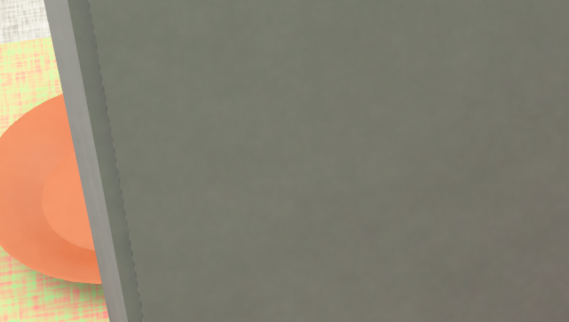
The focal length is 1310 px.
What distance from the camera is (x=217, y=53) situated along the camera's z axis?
451 millimetres

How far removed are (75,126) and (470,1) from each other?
0.218m

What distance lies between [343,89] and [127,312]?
140 mm

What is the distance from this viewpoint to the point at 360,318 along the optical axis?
59.5cm

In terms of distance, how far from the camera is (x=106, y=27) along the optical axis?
427 mm

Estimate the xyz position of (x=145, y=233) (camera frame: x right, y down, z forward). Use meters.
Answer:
(-0.054, 0.028, 0.507)

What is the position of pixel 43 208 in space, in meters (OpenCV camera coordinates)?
(-0.166, 0.033, 0.896)

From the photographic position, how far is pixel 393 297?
591mm

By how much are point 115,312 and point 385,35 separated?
26.0 centimetres

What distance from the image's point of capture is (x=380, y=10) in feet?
1.507

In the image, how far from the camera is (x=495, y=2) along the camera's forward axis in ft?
1.555

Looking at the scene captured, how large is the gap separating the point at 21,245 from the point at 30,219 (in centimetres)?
3.0

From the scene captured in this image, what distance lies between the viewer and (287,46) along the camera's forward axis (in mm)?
458

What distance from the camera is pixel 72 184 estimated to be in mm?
911

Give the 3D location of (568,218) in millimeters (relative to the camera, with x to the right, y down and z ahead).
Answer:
(128, 26, 588)

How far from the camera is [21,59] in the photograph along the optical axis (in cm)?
100.4
